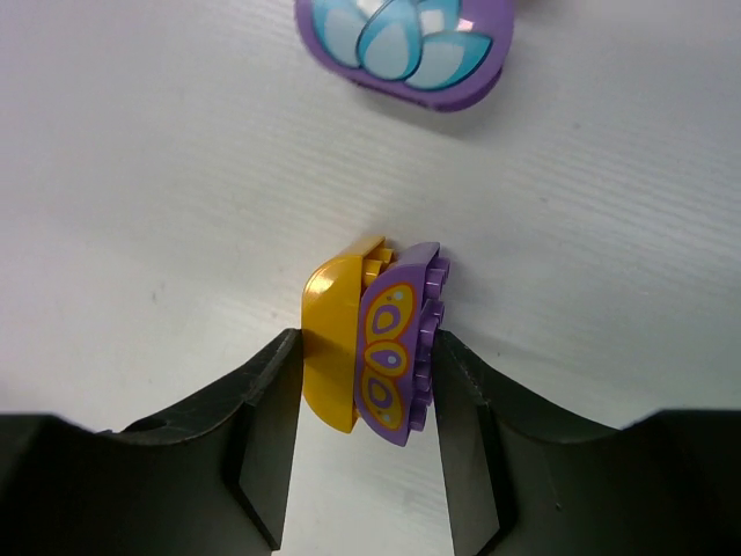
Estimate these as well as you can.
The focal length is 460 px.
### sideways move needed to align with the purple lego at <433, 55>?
Right by 1.8 centimeters

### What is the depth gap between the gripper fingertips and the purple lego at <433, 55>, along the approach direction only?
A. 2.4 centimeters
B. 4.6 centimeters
B

